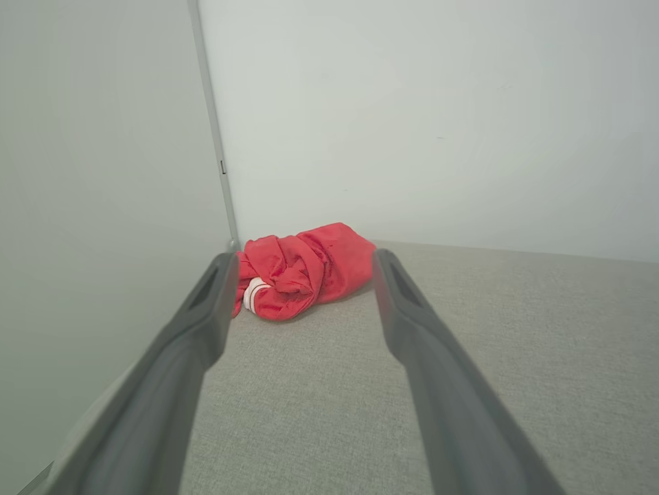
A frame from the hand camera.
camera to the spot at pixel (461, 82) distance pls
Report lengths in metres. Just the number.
0.641
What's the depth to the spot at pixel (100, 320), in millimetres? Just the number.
611
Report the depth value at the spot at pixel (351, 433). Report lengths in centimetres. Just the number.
26.9
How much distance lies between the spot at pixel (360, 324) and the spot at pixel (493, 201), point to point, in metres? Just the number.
0.483
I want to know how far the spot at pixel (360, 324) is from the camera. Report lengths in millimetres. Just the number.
379
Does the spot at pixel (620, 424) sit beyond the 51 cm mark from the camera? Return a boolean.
False
